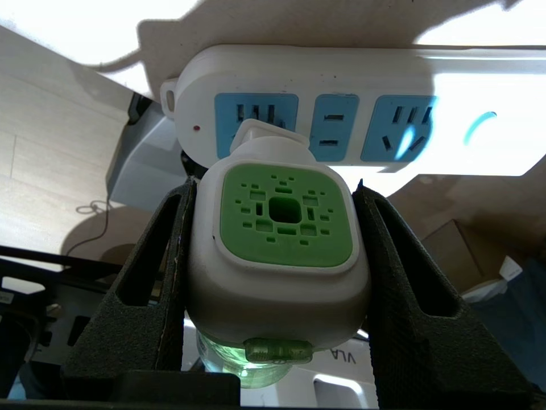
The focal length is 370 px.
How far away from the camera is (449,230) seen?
4.321 feet

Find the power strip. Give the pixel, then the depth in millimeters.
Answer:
(504, 114), 184 millimeters

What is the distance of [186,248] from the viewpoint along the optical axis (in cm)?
9.4

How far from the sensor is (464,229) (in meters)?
1.32

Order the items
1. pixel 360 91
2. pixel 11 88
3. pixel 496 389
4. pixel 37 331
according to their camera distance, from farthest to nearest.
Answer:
1. pixel 11 88
2. pixel 37 331
3. pixel 360 91
4. pixel 496 389

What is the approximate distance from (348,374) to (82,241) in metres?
1.33

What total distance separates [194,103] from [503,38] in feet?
0.50

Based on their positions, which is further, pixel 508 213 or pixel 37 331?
pixel 508 213

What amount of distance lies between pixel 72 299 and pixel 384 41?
334 mm

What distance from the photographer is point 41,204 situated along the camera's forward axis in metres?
1.27

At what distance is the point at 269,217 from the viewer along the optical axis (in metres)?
0.09

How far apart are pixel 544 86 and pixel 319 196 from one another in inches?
5.59

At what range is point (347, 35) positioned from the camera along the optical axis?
0.18m

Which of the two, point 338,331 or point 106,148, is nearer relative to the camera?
point 338,331

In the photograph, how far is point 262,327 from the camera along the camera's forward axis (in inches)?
3.47

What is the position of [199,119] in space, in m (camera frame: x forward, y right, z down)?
(0.176, -0.036, -0.041)

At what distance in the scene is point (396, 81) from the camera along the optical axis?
17.2 centimetres

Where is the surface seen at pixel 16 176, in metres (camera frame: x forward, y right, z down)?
(1.176, -0.872, -0.096)
